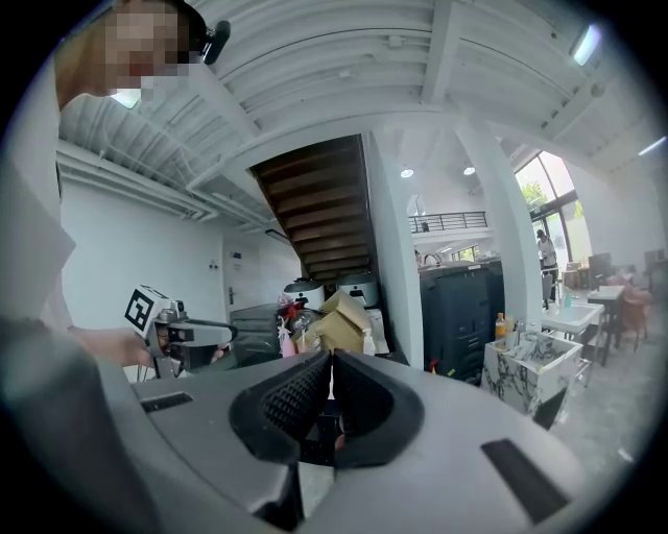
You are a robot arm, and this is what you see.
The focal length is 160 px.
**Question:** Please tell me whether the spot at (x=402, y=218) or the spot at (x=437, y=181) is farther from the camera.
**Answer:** The spot at (x=437, y=181).

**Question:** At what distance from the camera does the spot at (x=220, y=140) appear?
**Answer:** 1.18 m.

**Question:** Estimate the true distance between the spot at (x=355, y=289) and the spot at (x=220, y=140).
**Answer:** 2.32 m.

